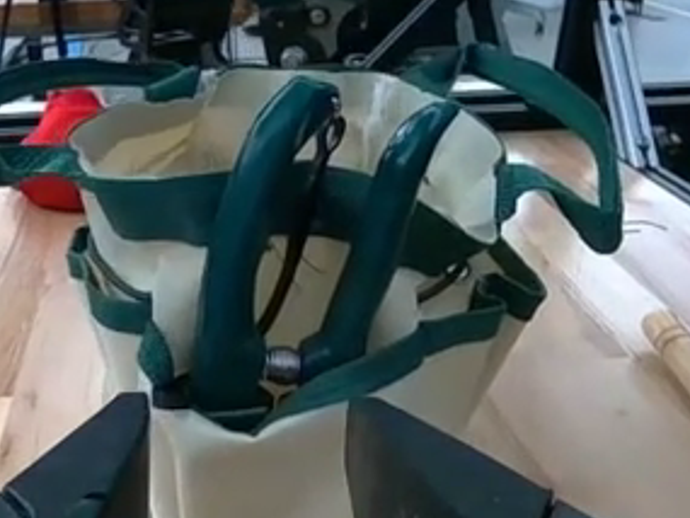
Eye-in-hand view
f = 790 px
Taking depth into account, what's the distance between the spot at (66, 100) and the bag at pixel (296, 327)? Roughly is fine. Tell me briefly.
Roughly 469 mm.
Q: distance between the spot at (59, 219) and the spot at (669, 211)? Roughly is fine. Tell me briefly.
About 439 mm apart.
In this image, is the bag at pixel (296, 327) over 300 mm away from the camera? Answer yes or no.
No
distance camera the spot at (299, 136)
Roughly is fine. Tell me briefly.
Around 193 mm.
Let me know the depth of the spot at (669, 211). Roughly is fine. Tell me briefly.
Approximately 616 mm.
Find the depth of the spot at (475, 458). Roughly is fine. Tell me briefly.
About 87 mm from the camera.
depth from camera for the spot at (66, 100)
Roughly is fine. Tell me briefly.
609 mm or so.
farther from camera: the spot at (59, 219) or the spot at (245, 294)? Tell me briefly.
The spot at (59, 219) is deeper.
